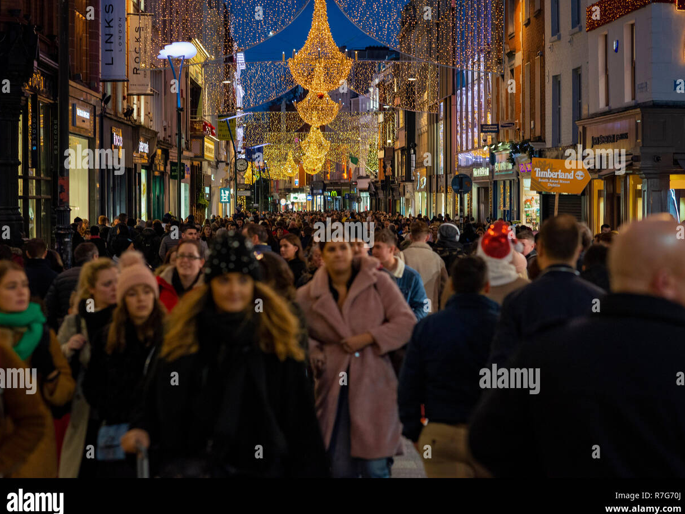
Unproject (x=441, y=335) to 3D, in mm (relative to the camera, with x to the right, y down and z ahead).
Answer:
(577, 455, 5631)

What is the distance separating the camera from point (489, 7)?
3270cm

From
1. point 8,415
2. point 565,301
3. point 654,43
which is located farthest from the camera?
point 654,43

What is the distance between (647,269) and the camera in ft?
9.47

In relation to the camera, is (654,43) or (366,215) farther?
(366,215)

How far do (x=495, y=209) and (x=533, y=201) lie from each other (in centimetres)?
813

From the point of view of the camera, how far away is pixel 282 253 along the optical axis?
38.6 feet

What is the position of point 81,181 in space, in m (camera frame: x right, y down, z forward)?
(-8.29, -2.39, 30.91)

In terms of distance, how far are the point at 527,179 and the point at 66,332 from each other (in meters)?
33.6

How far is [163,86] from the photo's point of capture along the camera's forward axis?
5028 cm

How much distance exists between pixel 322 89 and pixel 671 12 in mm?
10577

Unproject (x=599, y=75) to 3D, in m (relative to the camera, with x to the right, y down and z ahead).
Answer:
(7.60, -5.35, 28.69)

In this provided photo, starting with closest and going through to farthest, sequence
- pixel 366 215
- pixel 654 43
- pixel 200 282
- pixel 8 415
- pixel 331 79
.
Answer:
pixel 8 415, pixel 200 282, pixel 654 43, pixel 331 79, pixel 366 215

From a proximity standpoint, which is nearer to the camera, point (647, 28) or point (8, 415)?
point (8, 415)

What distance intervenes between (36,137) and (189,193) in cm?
3741

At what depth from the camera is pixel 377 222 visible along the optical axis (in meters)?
33.3

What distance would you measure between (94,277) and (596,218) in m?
26.1

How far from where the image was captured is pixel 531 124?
123ft

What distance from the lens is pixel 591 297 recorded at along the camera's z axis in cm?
528

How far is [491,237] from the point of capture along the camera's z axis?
7.04 metres

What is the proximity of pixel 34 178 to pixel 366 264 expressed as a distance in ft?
61.6

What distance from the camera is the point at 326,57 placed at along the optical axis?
2736 centimetres

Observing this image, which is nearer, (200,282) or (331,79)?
(200,282)
